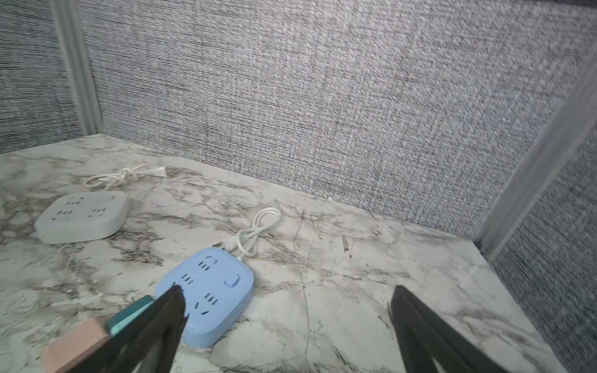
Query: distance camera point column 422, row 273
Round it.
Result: 38 cm
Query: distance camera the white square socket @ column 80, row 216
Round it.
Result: 32 cm
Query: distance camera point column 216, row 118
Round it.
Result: 61 cm
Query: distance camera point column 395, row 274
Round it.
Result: 36 cm
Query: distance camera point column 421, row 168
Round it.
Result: 51 cm
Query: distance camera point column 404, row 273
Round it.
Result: 37 cm
